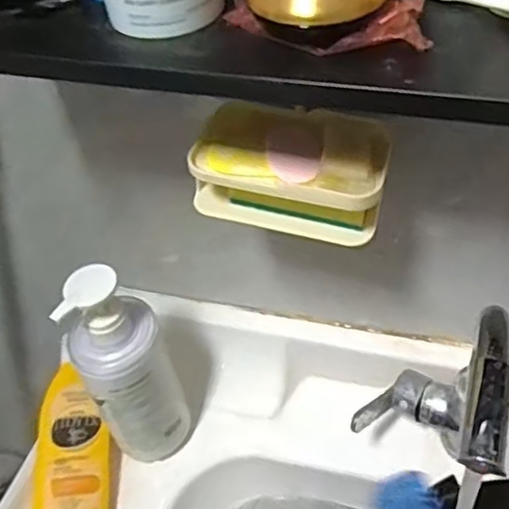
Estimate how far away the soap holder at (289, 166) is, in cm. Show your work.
Endpoints: (189, 149), (383, 191)
Real span ~ 14.3 cm
Apparent span = sqrt((383 - 189)**2 + (191 - 149)**2) = 198 px
Focal length ~ 640 px
Distance = focal length * real span / apparent span = 640 * 14.3 / 198 = 46.2 cm
